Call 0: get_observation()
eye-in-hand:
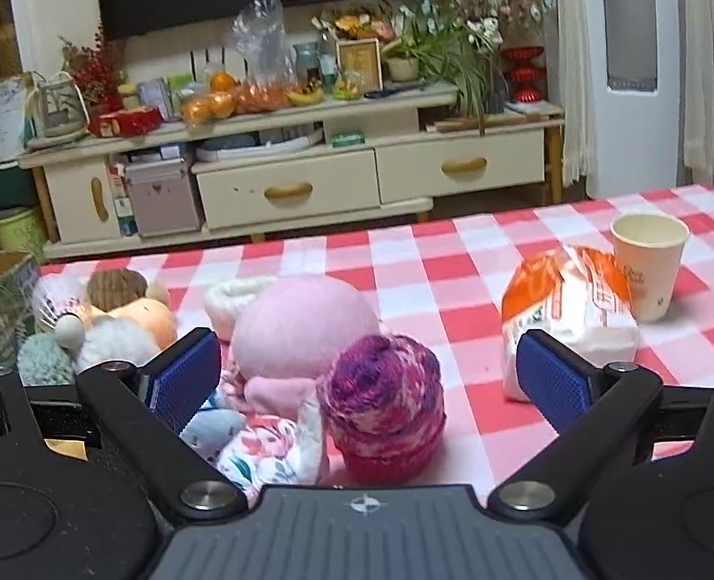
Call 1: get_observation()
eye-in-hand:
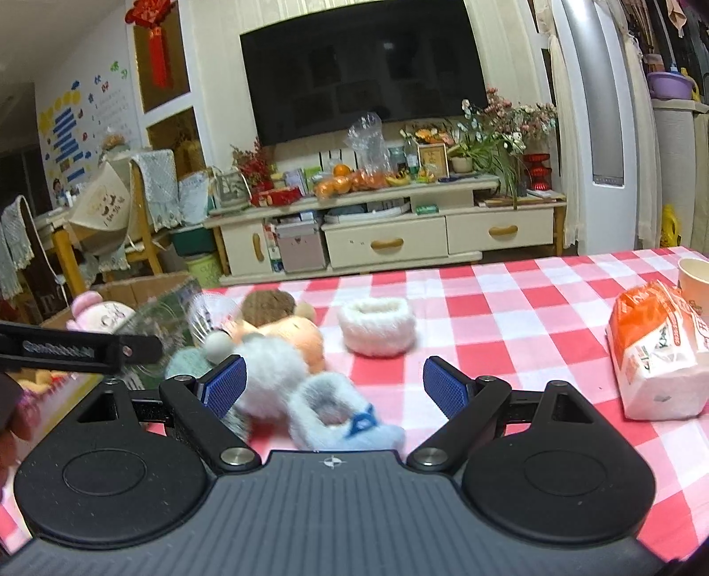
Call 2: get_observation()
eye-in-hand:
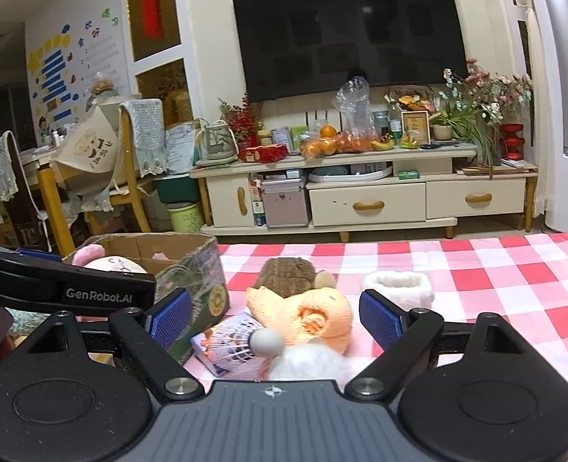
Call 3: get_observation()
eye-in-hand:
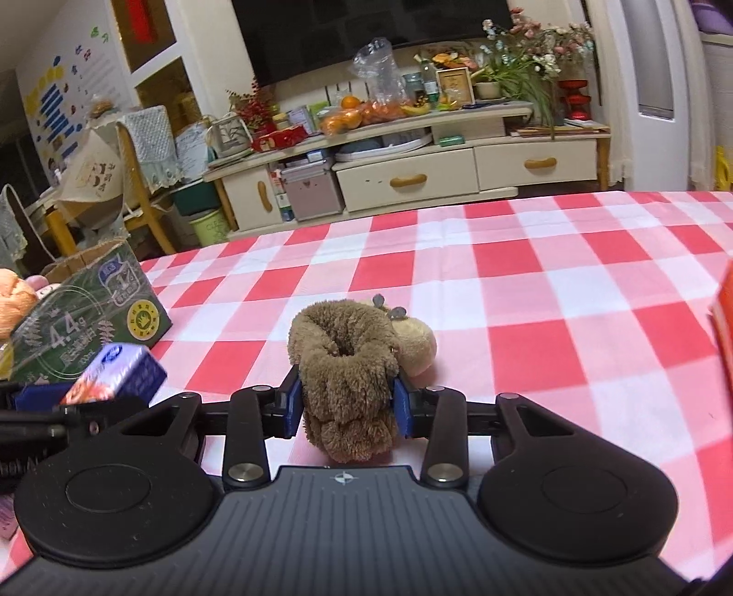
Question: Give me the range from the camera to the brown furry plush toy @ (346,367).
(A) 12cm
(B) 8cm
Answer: (A) 12cm

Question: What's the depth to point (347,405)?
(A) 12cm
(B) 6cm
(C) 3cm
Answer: (A) 12cm

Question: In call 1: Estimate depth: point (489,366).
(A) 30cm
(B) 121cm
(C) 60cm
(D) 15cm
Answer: (A) 30cm

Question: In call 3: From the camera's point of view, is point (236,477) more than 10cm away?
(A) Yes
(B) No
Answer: (B) No

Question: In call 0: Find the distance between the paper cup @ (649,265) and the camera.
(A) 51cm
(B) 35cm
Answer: (B) 35cm

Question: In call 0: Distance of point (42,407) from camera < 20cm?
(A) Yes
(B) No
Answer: (A) Yes

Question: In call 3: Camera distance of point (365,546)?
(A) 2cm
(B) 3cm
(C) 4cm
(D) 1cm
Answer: (C) 4cm

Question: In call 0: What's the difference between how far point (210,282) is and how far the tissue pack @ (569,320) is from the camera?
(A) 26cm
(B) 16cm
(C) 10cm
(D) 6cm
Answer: (A) 26cm

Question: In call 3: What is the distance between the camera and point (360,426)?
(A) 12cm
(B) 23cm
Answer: (A) 12cm

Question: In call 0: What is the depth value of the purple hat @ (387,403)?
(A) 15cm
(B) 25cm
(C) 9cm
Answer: (B) 25cm

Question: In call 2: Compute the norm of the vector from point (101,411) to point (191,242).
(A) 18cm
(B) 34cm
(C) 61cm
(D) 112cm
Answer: (B) 34cm

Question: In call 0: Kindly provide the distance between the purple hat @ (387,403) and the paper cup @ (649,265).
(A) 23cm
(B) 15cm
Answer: (A) 23cm

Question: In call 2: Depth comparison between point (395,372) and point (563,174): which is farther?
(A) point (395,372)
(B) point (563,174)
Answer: (B) point (563,174)

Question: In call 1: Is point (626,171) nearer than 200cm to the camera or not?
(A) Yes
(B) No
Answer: (A) Yes

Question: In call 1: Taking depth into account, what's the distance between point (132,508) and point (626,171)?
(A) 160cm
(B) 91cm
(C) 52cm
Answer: (A) 160cm

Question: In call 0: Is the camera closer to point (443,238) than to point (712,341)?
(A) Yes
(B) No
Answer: (B) No

